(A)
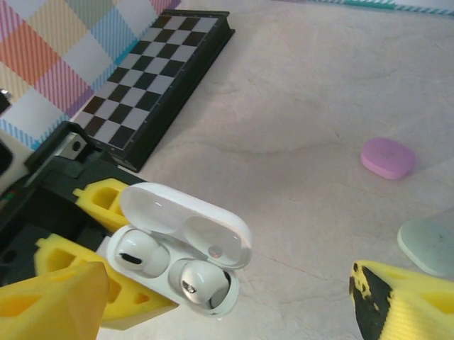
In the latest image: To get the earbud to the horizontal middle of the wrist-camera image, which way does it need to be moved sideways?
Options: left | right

right

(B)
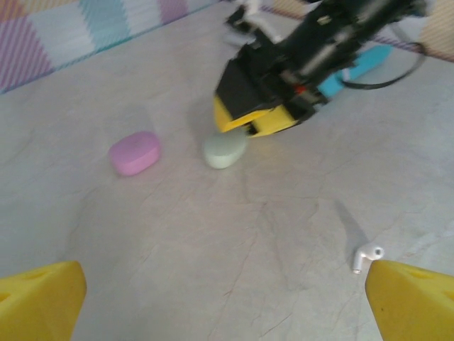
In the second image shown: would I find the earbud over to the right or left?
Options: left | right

right

